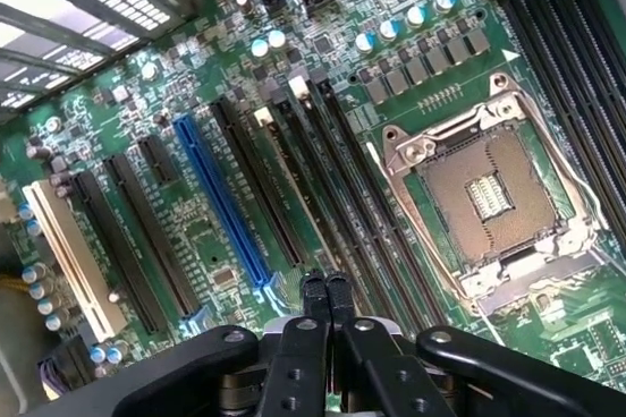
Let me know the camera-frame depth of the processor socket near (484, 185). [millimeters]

211 millimeters

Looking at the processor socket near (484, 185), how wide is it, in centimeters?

4.8 centimeters

